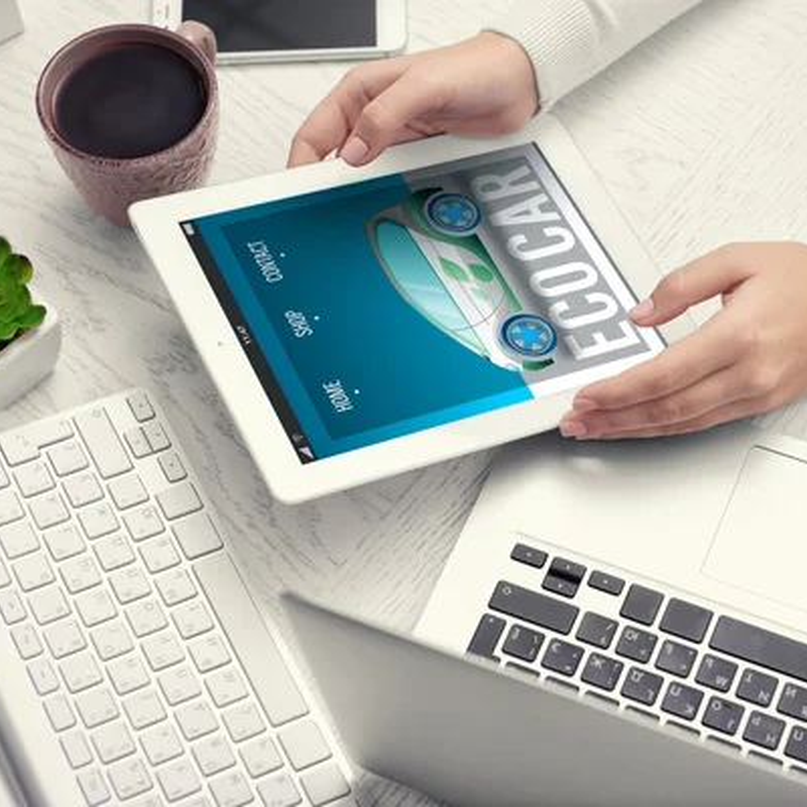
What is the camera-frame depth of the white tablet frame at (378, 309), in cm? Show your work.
Edges: (204, 366), (640, 242)
True size parallel to the image plane ~ 25.6 cm
Size in pixels = sqrt((640 - 204)**2 + (366 - 242)**2) = 453 px
Focal length ~ 1230 px
Depth = focal length * true size / size in pixels = 1230 * 25.6 / 453 = 69.5 cm
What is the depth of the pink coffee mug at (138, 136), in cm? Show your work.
Edges: (127, 24), (127, 226)
True size parallel to the image plane ~ 11.8 cm
Size in pixels = 226 - 24 = 202 px
Depth = focal length * true size / size in pixels = 1230 * 11.8 / 202 = 71.9 cm
